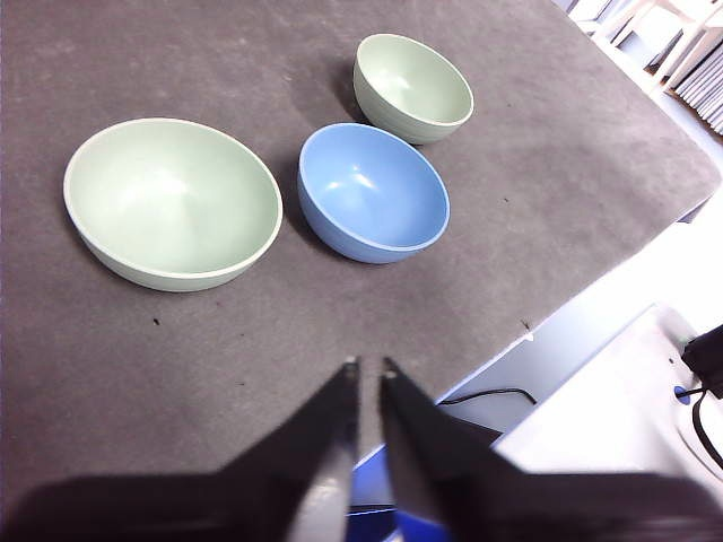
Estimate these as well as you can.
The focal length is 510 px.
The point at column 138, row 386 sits 13 inches from the camera.
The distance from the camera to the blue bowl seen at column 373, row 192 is 19 inches.
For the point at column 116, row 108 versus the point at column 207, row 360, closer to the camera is the point at column 207, row 360.
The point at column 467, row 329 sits 18 inches from the camera.
